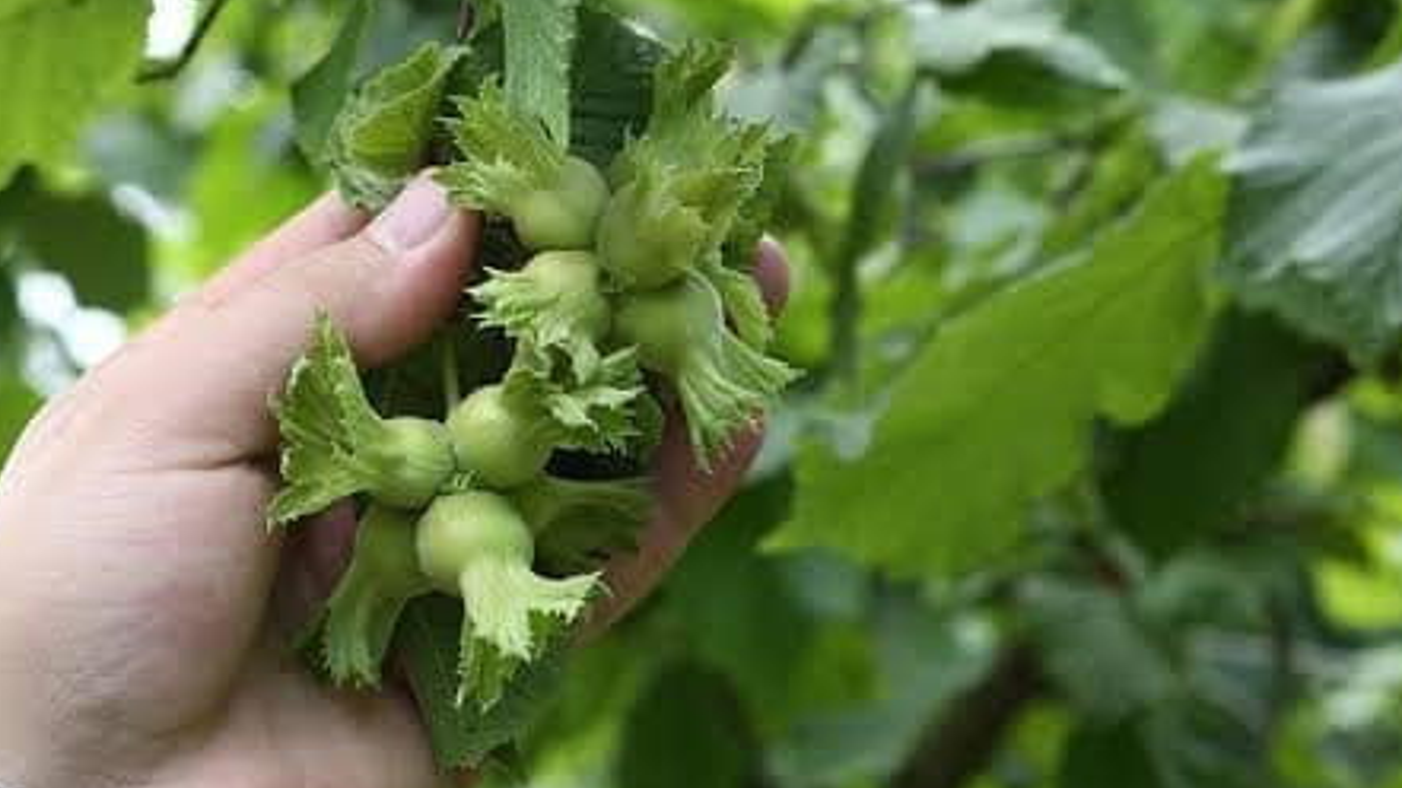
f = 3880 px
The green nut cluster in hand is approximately 62mm in width.
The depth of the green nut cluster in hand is 502mm.
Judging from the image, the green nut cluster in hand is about 94mm long.
